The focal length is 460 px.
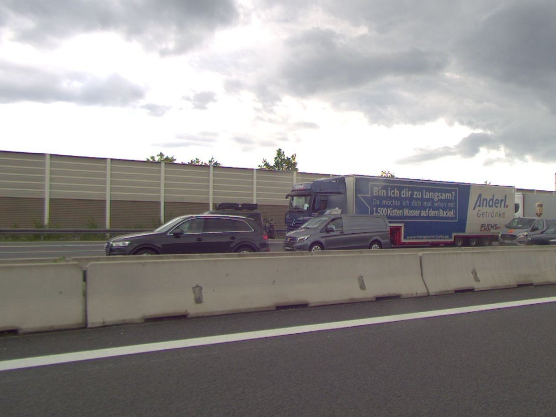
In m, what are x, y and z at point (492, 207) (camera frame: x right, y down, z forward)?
(14.34, -0.08, 29.88)

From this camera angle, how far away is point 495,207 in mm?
30039

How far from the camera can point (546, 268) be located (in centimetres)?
1073

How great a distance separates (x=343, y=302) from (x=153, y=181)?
31.3m

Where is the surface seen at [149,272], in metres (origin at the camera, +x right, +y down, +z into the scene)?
(-1.79, 0.87, 6.52)

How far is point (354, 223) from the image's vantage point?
67.2ft

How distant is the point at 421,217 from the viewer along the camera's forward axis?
26948 millimetres

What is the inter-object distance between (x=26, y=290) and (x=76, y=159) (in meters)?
31.2

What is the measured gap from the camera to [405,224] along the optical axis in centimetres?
2629

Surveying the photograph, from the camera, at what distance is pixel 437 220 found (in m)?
27.6

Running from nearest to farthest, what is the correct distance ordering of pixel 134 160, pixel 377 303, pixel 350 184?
pixel 377 303, pixel 350 184, pixel 134 160

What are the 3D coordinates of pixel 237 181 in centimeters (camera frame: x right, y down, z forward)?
(-347, -225, 4001)

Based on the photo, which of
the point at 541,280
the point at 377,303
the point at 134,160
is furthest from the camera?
the point at 134,160

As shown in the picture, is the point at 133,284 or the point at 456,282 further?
the point at 456,282

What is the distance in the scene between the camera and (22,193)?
107ft

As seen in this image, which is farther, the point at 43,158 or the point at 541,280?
the point at 43,158

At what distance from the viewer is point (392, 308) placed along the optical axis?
7301 mm

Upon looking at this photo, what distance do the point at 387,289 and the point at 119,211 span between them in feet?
100

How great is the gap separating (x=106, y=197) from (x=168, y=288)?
30631 mm

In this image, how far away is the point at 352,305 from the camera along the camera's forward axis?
7.61m

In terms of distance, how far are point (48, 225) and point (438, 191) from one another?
78.6 feet

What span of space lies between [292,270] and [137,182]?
3091 centimetres

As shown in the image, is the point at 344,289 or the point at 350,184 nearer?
the point at 344,289
